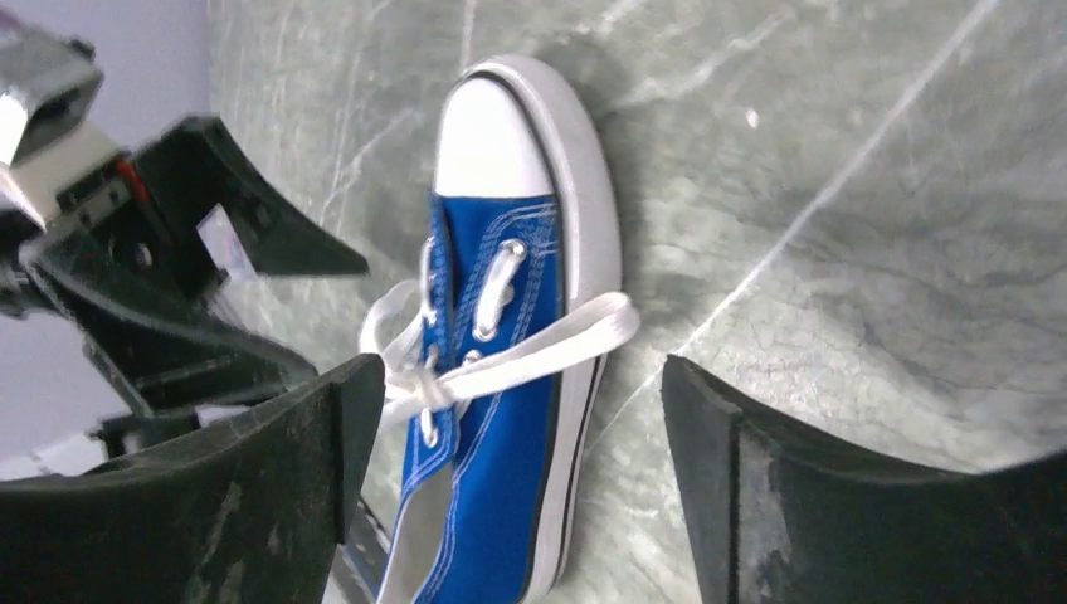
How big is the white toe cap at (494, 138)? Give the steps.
Actual span ≈ 4.1 cm
Edges: (492, 196), (497, 84)
Span in the image = √((497 − 492)² + (196 − 84)²) = 112 px
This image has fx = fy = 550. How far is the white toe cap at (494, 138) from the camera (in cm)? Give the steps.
Distance = focal length × actual span ÷ span in the image = 550 × 4.1 ÷ 112 = 20.1 cm
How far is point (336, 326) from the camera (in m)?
0.441
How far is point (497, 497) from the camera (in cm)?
22.4
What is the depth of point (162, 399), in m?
0.263
